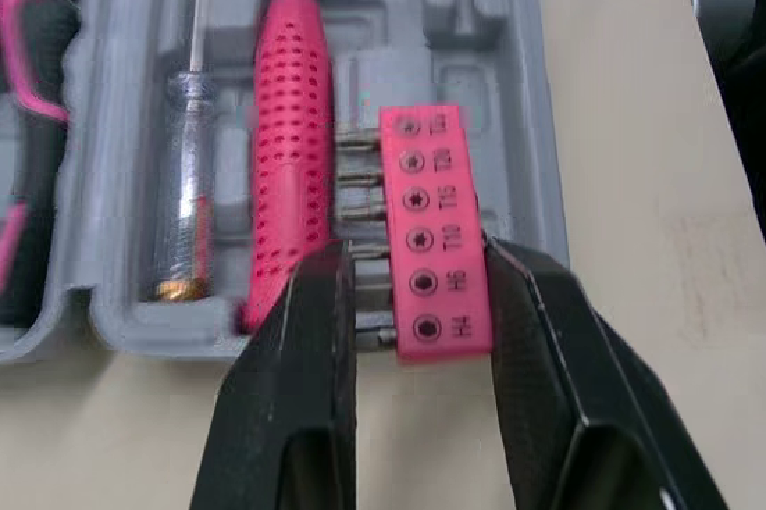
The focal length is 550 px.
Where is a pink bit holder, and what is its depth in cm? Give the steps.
Pixel: (426, 229)
Edges: (388, 236), (482, 226)
Apparent size = sqrt((482 - 388)^2 + (236 - 226)^2) = 95 px
True size ≈ 1.7 cm
Distance = focal length * true size / apparent size = 550 * 1.7 / 95 = 9.8 cm
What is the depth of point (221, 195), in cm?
14.9
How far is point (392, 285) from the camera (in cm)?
9.6
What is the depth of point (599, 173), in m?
0.155
